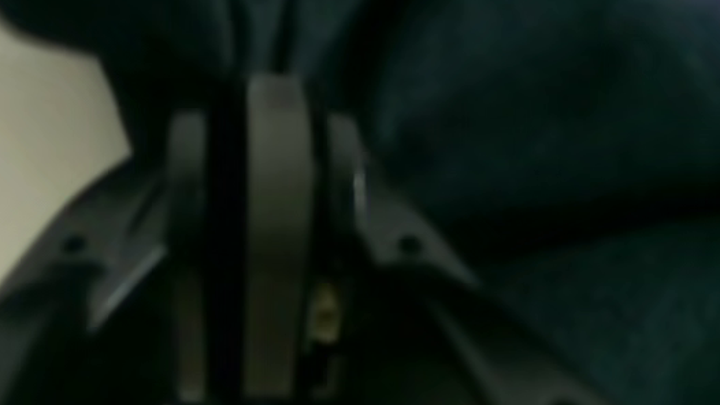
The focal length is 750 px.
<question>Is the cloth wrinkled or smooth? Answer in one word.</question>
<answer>Wrinkled</answer>
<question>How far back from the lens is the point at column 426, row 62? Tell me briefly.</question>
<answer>Roughly 134 mm from the viewpoint.</answer>
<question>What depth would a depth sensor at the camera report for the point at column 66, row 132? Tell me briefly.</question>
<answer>130 mm.</answer>
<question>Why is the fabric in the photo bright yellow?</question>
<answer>The fabric isn't bright yellow; it's a dark bluish-green.</answer>
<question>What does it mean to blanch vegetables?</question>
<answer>Boil briefly, then cool in ice water</answer>
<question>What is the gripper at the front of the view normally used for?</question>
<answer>It is used to grasp and hold objects.</answer>
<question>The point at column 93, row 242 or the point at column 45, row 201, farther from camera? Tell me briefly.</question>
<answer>I think the point at column 45, row 201.</answer>
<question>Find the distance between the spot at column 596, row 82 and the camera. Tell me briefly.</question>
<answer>Close to 147 mm.</answer>
